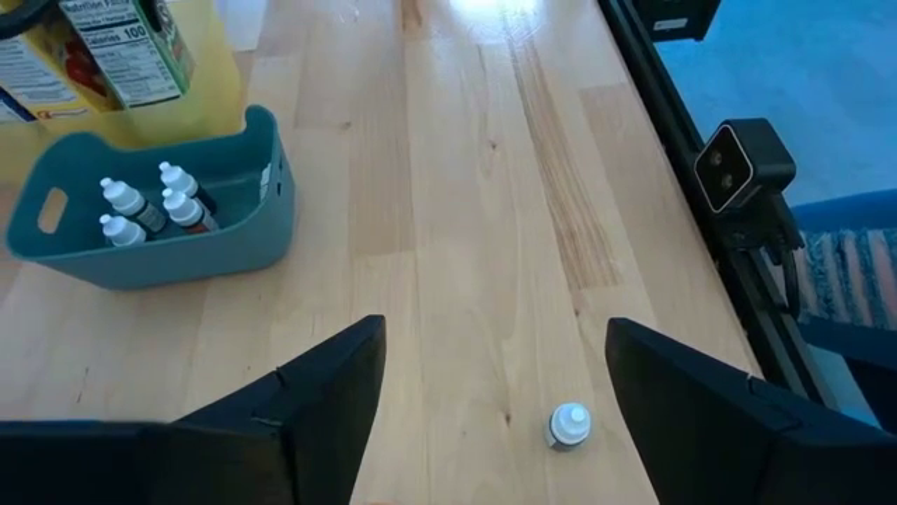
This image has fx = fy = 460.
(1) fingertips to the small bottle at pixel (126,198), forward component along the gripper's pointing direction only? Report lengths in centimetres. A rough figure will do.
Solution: 19 centimetres
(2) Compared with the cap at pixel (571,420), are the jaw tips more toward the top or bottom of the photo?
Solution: top
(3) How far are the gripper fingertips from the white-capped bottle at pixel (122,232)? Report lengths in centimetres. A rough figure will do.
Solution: 27 centimetres
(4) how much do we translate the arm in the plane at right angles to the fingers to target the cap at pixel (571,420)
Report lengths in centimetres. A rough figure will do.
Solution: 4 centimetres to the right / 8 centimetres down
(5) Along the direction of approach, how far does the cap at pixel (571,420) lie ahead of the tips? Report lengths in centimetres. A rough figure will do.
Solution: 7 centimetres
